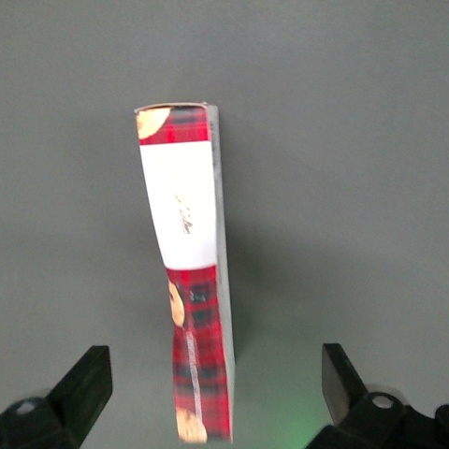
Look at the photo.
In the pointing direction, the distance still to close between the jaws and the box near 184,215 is 55 mm.
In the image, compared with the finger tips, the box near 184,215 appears higher.
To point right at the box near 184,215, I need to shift 19 mm left and 52 mm up.
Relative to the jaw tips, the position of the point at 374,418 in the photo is lower.
